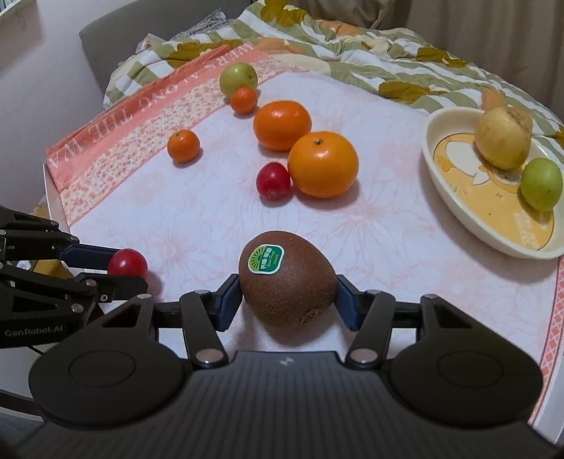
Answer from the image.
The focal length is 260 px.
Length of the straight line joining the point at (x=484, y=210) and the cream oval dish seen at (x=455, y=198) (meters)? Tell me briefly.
I'd say 0.060 meters.

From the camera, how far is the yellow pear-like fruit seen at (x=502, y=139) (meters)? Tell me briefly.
The camera is 0.187 meters from the yellow pear-like fruit seen at (x=502, y=139).

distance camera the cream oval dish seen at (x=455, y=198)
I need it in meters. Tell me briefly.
About 0.168 meters from the camera.

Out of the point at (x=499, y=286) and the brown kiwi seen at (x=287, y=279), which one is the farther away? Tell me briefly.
The point at (x=499, y=286), it's more distant.

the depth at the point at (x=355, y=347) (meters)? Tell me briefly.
The depth is 0.062 meters.

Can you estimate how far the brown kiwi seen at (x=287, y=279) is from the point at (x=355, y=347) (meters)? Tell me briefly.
I'd say 0.060 meters.

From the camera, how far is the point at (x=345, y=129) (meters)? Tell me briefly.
The point at (x=345, y=129) sits about 0.279 meters away.

